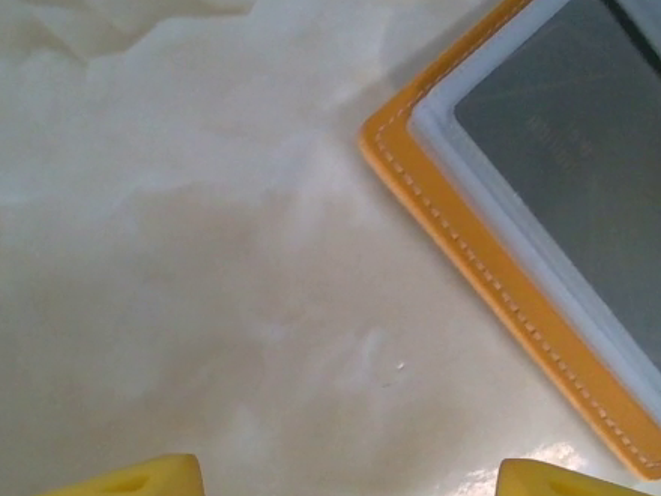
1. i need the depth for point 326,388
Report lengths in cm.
That's 12.2 cm.
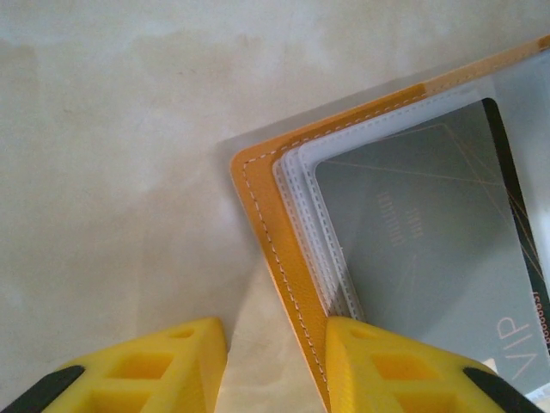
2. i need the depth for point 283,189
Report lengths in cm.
That's 8.9 cm.
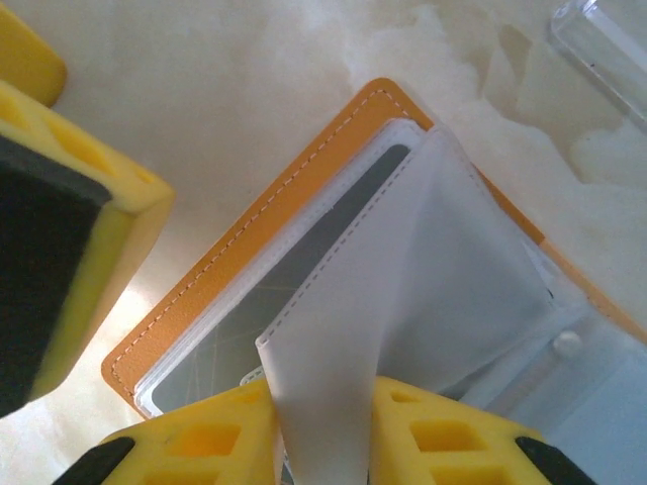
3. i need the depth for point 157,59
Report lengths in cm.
That's 10.9 cm.
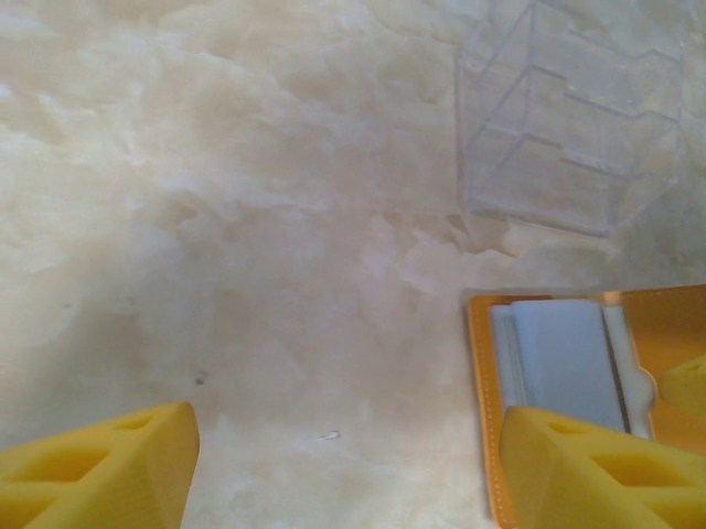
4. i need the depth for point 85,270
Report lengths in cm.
That's 15.8 cm.
